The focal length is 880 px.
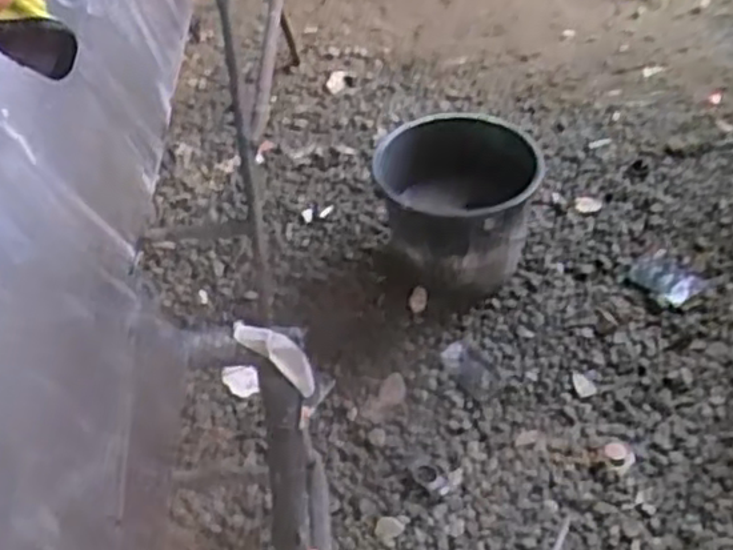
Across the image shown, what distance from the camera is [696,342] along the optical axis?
1394 mm

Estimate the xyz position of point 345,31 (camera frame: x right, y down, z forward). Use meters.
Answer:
(-0.050, -0.596, 2.144)

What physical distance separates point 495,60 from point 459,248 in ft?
2.670

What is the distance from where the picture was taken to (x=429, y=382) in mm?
1375

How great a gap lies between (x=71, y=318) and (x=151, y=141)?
0.627 feet

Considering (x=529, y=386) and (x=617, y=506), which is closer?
(x=617, y=506)

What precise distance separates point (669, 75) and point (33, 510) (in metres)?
1.818

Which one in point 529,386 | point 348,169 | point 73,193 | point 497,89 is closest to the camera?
point 73,193

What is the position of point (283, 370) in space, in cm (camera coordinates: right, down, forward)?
(-5.3, 6.1, 55.7)

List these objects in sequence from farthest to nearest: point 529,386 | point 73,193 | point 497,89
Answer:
point 497,89 > point 529,386 > point 73,193

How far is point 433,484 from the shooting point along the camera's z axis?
4.062ft

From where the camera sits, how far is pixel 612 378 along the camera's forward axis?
1.356 metres

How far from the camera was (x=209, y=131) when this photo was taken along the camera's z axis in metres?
1.873

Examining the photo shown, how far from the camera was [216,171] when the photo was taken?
1771mm

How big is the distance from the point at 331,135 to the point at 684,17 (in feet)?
3.189

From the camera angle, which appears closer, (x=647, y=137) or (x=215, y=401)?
(x=215, y=401)

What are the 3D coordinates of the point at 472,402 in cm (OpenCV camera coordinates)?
(16.2, 19.5, 133.3)

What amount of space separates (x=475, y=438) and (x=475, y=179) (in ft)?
1.633

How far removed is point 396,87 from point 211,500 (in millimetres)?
1065

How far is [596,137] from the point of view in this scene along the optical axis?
1.797 meters

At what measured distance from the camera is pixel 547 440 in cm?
128.9

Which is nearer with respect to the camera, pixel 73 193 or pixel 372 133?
pixel 73 193

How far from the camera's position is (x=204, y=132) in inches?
73.76
